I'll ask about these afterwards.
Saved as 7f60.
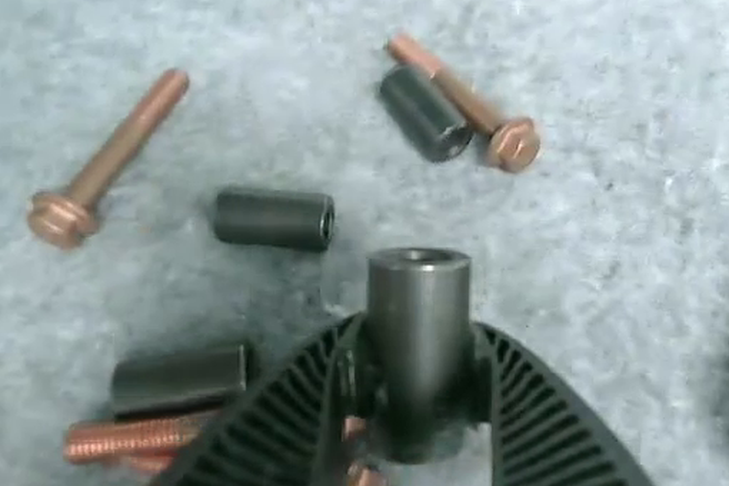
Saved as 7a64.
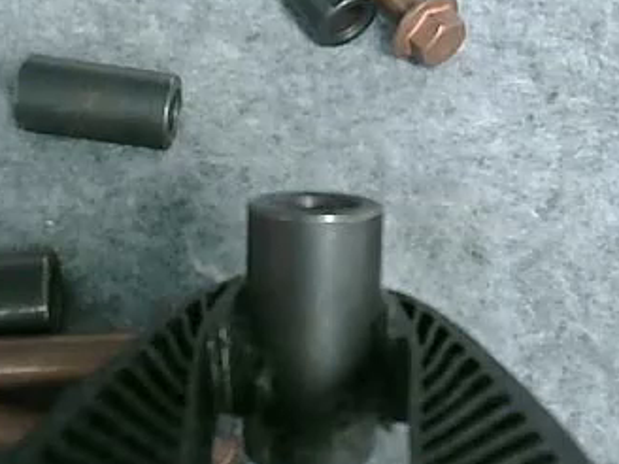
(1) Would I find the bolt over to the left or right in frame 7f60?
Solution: left
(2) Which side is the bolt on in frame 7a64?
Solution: right
